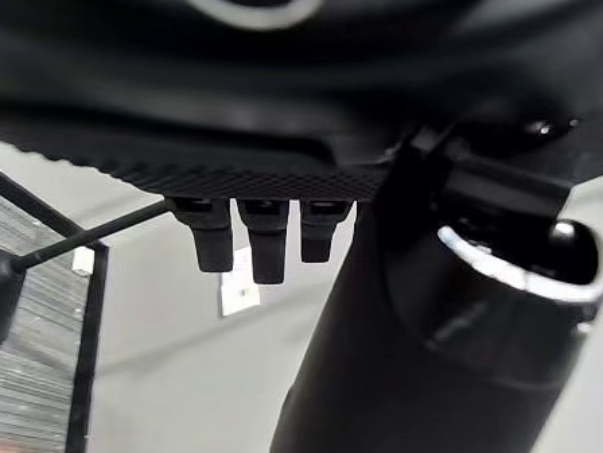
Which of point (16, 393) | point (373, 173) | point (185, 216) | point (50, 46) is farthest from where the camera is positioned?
point (16, 393)

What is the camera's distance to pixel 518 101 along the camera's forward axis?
6.1 cm

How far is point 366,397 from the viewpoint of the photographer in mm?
74

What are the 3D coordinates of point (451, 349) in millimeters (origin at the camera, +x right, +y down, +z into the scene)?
(24, 20, 63)

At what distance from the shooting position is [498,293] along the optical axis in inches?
2.30

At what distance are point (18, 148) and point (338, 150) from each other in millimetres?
56

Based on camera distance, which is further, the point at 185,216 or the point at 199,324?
the point at 199,324

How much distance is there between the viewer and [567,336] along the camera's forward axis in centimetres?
5.7

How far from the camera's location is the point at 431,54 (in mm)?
55

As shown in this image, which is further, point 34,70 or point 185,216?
point 185,216

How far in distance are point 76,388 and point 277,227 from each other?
91.6 cm

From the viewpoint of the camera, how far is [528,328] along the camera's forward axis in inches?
2.30

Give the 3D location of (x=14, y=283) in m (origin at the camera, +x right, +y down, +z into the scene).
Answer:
(-0.572, 0.116, 0.853)

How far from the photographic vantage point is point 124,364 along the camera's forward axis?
902mm

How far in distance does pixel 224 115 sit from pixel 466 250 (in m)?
0.04

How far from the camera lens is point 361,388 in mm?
74

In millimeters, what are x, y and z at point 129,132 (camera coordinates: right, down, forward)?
(-28, -15, 70)

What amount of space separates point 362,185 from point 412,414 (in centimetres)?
4.5

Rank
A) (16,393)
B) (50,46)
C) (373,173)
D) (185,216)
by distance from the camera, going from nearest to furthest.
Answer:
(50,46), (373,173), (185,216), (16,393)

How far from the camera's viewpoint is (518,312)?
5.8cm

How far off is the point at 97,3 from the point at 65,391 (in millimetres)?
987

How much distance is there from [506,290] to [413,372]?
0.02 m

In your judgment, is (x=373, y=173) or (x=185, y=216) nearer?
(x=373, y=173)
